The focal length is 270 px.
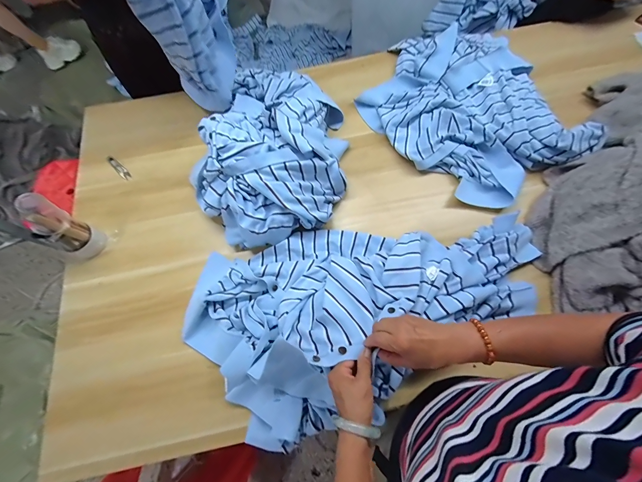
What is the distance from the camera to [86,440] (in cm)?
55.2

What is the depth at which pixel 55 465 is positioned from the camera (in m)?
0.535

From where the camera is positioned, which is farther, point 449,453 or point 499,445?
point 449,453

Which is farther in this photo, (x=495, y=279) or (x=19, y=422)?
(x=19, y=422)

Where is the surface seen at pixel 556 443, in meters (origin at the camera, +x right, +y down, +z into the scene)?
(0.176, 0.152, 0.203)

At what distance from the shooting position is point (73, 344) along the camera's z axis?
60.9 centimetres

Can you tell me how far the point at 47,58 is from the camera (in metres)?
1.812

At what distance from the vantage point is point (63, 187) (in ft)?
3.570

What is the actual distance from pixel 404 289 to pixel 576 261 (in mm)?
390

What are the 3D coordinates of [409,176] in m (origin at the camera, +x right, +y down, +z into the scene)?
(0.241, -0.176, 0.741)

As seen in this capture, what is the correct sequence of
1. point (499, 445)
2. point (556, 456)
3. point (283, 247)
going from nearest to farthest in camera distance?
point (556, 456) → point (499, 445) → point (283, 247)

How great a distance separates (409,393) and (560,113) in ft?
3.208

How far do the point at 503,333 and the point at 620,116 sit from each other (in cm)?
79.0

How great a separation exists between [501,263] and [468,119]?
39.2 centimetres

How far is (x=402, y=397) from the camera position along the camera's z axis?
54.7 centimetres

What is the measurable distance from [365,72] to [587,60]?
70.2 cm

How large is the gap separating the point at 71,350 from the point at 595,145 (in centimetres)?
134.3

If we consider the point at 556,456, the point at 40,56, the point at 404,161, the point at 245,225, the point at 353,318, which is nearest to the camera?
the point at 556,456

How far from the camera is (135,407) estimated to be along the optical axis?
57.2 centimetres

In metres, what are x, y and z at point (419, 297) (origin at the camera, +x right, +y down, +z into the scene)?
(0.193, 0.110, 0.533)

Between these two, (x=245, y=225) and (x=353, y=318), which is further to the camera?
(x=245, y=225)

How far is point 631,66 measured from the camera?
0.835m

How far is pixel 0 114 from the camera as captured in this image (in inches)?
59.25
